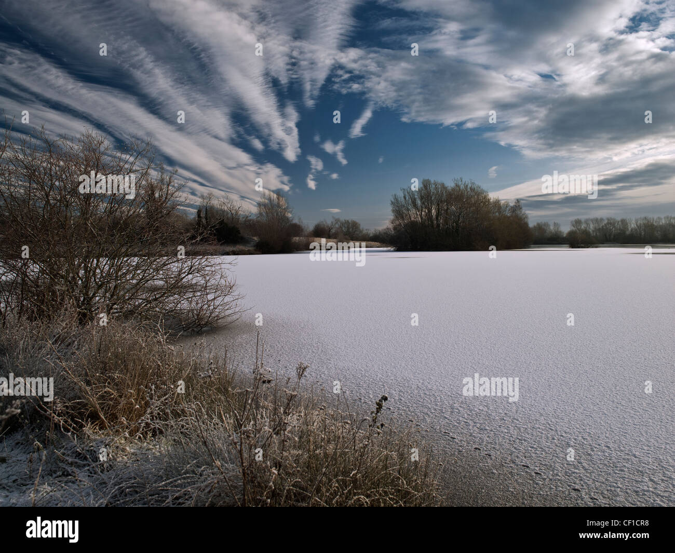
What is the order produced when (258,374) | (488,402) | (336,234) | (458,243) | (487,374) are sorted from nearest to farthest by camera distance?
1. (258,374)
2. (488,402)
3. (487,374)
4. (458,243)
5. (336,234)

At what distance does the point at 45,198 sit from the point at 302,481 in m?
4.90

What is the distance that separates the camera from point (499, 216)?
4478 centimetres

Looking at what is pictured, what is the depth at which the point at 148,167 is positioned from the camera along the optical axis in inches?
211

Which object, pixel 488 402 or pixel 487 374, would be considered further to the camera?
pixel 487 374

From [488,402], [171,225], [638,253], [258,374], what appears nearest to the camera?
[258,374]

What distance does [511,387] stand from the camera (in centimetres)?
383

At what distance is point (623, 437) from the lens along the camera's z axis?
278 cm

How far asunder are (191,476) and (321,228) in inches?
2493

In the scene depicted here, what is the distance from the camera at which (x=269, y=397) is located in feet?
10.6

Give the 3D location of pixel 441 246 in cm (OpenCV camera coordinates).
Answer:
(1224, -354, 4438)

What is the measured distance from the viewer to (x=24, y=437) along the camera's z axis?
278cm

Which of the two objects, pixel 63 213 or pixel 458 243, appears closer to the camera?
pixel 63 213

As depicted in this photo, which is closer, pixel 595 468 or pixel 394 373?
pixel 595 468

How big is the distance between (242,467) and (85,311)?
4.51 m

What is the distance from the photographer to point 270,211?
4900 cm

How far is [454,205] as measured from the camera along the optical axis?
4466cm

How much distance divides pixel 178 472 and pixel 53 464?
1.00m

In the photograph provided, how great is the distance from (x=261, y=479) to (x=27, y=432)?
2088 millimetres

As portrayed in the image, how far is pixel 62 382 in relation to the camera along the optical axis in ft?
10.3

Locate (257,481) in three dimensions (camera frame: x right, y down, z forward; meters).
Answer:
(-0.41, 1.04, 1.92)

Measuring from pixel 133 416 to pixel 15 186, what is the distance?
3.76 metres

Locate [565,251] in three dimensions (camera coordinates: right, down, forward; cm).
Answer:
(2349, -262, 3884)
